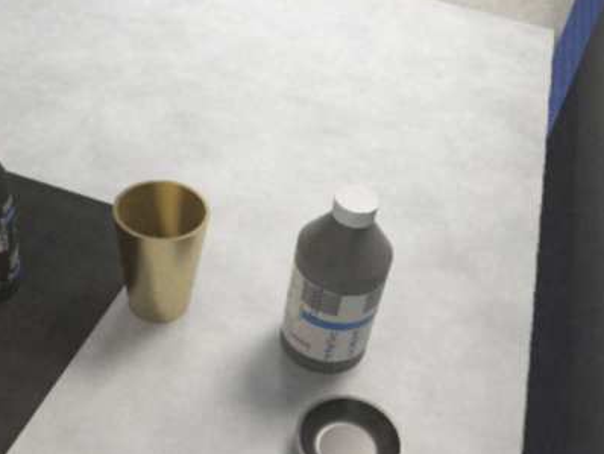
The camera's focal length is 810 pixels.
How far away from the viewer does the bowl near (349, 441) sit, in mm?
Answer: 560 millimeters
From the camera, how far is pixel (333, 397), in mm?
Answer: 574 millimeters
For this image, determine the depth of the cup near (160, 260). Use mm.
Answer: 569 millimeters
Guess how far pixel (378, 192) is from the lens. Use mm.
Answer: 795 millimeters
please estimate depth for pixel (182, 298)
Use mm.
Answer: 614 millimeters
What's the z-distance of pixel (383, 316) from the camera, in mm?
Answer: 664 millimeters
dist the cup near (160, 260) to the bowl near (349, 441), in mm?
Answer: 184 millimeters
